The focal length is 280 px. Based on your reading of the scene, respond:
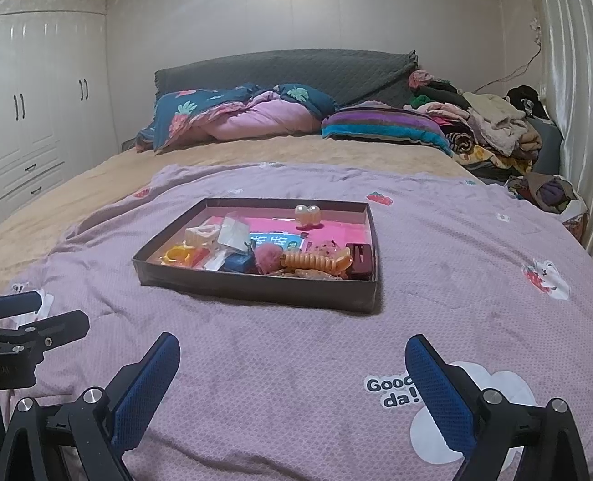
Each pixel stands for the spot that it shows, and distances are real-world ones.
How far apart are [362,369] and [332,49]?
7.749ft

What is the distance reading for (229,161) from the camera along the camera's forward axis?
967 mm

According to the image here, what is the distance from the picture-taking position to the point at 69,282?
333mm

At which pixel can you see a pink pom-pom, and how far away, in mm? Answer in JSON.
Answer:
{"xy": [266, 257], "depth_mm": 320}

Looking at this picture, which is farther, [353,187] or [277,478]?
[353,187]

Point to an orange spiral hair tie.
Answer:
(313, 260)

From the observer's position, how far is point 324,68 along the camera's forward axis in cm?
184.6

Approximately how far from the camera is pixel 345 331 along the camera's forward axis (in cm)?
26.1

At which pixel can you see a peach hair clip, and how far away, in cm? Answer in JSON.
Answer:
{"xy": [308, 215], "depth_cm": 45.0}

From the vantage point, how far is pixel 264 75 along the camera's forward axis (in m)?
1.910

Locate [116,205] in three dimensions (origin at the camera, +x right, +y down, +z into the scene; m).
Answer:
(-0.407, -0.087, 0.537)

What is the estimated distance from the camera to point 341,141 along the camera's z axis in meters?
1.218

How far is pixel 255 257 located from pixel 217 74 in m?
2.211

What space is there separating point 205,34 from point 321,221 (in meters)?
2.463

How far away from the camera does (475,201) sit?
0.548m

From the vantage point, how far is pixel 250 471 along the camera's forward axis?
5.88 inches

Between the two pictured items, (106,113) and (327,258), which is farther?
(106,113)

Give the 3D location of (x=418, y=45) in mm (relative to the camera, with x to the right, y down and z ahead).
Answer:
(986, -1600, 1698)

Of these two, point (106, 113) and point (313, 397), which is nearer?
point (313, 397)

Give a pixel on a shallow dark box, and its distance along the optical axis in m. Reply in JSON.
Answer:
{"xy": [248, 290], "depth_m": 0.295}

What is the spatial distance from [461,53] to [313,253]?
2424 millimetres
